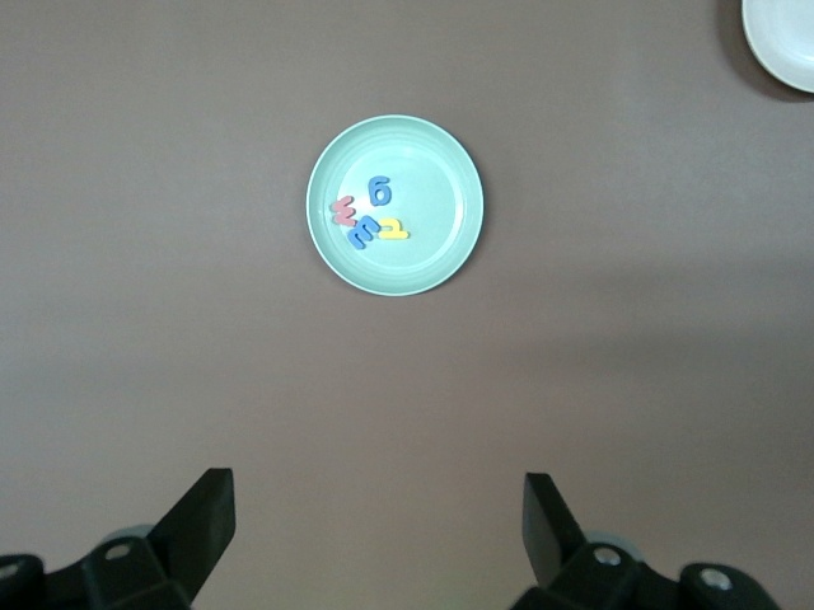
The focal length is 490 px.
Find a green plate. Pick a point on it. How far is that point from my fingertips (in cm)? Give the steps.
Where the fingertips would meet: pixel (380, 496), depth ≈ 16.4 cm
Green plate: pixel (394, 209), depth ≈ 57.2 cm
Ahead = object depth - fingertip depth = 57.2 - 16.4 = 40.8 cm
Right of the fingertips ≈ -0.8 cm
Down from the fingertips ≈ -18.0 cm
Total distance = √(ahead² + right² + down²) = √(40.8² + (-0.8)² + (-18.0)²) = 44.6 cm
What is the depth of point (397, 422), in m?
0.62
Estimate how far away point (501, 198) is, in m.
0.57
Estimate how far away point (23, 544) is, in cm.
68.6
